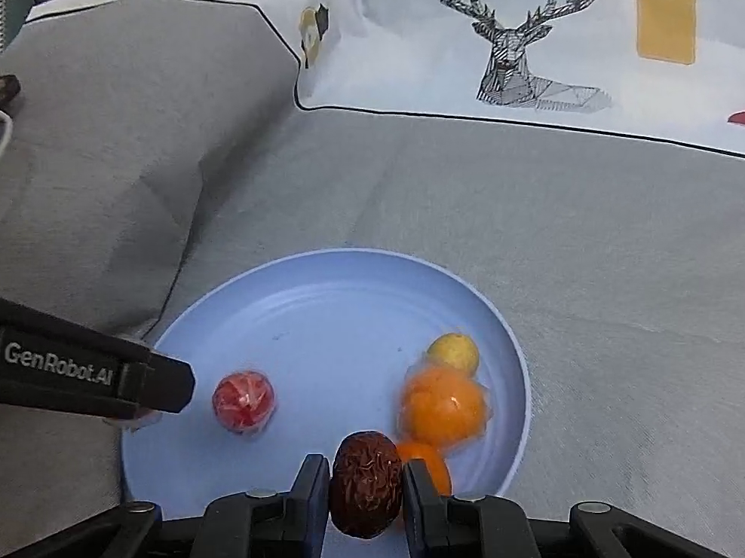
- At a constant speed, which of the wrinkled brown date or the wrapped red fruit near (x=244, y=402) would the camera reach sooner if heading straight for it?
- the wrinkled brown date
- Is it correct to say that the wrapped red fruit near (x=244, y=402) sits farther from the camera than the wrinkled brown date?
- yes
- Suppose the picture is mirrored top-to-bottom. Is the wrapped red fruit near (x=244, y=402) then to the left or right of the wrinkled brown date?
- left
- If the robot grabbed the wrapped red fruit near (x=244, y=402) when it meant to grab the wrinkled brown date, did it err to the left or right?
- left
